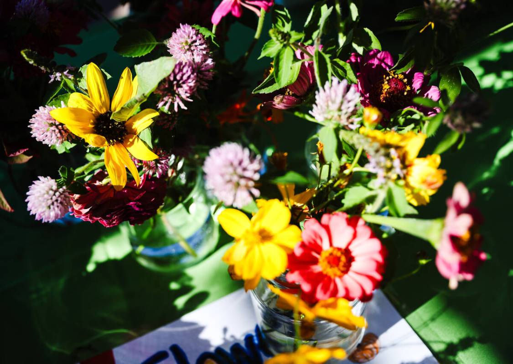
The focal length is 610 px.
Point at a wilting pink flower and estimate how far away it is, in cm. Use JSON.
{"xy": [460, 239], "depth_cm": 29.6}
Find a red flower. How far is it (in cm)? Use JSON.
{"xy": [336, 259], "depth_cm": 34.5}
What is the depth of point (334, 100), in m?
0.329
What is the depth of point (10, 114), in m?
0.433
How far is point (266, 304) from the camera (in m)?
0.478
